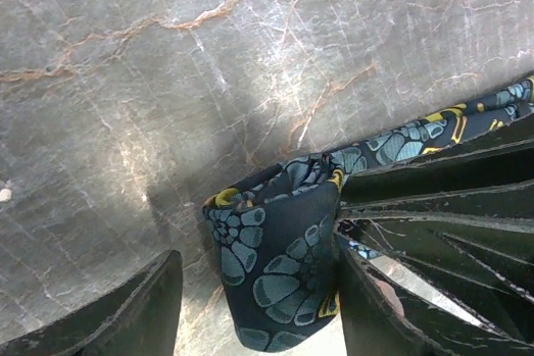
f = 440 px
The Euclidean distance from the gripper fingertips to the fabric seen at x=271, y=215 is 0.027 meters.
